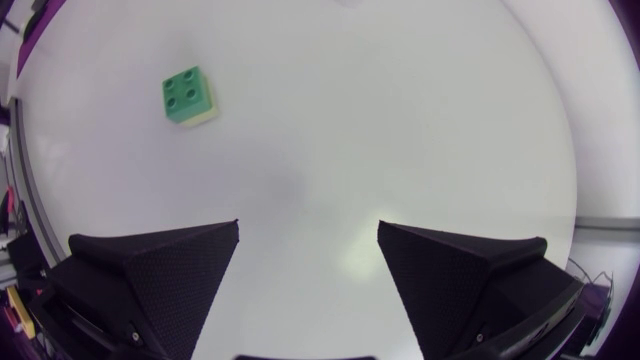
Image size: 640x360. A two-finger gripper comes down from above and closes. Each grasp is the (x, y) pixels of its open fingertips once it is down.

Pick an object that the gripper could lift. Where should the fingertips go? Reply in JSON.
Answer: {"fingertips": [[157, 120], [239, 86]]}

